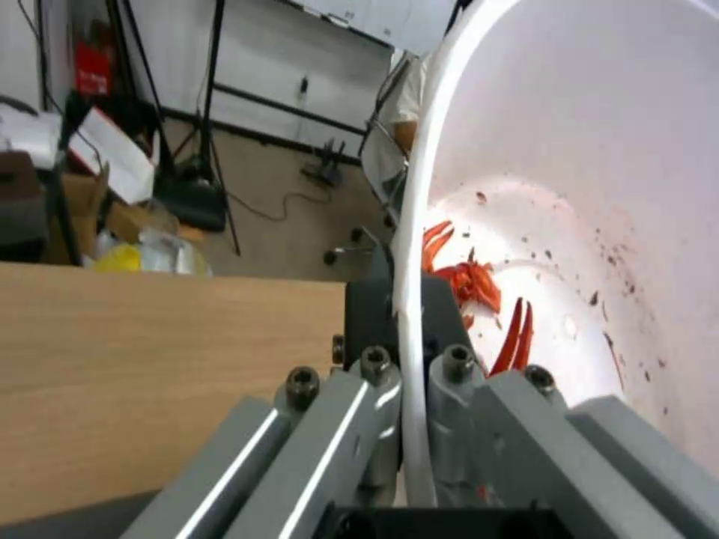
Am I right that the spot at (385, 198) is closer to the camera than the spot at (347, 201), or not?
A) Yes B) No

A

How far back from the lens is the spot at (144, 472)?
A) 379 mm B) 1827 mm C) 833 mm D) 4008 mm

A

At what distance from the camera does the spot at (290, 337) appear?
A) 310 mm B) 88 mm C) 165 mm D) 582 mm

D

the depth at the spot at (665, 296)?
A) 920 mm B) 437 mm C) 1938 mm D) 207 mm

D

What's farther from the viewpoint: the spot at (106, 90) or the spot at (533, 180)?
A) the spot at (106, 90) B) the spot at (533, 180)

A

In three-dimensional space, how far apart are the spot at (665, 296) and the spot at (385, 198)?
A) 221 mm B) 1808 mm C) 898 mm D) 446 mm

B

